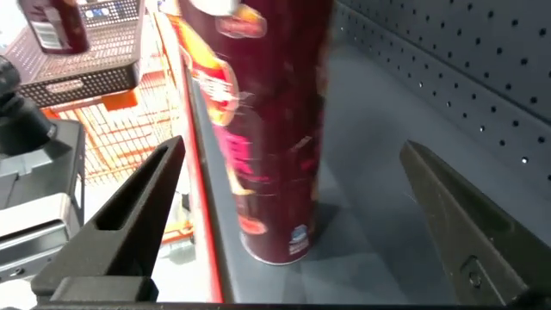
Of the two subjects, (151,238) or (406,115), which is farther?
(406,115)

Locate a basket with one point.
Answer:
(86, 59)

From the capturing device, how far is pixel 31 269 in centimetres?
36.6

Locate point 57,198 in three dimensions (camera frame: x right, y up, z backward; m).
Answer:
(-0.318, -0.066, -0.412)

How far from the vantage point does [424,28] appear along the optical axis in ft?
1.167

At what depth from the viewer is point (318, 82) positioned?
12.8 centimetres

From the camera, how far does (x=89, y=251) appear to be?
0.231 feet

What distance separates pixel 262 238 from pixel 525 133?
271 mm

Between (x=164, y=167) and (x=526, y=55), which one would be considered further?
(x=526, y=55)

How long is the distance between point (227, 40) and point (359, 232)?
21.2cm

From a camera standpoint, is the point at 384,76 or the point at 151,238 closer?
the point at 151,238

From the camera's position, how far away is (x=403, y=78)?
41.2 centimetres

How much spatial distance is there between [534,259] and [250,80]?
0.336ft

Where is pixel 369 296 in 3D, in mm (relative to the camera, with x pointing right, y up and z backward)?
(75, -112, -219)

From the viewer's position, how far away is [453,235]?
86mm

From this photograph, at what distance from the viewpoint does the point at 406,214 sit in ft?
0.871

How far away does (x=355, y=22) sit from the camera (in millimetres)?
495

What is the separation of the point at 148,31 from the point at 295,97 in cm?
88.4
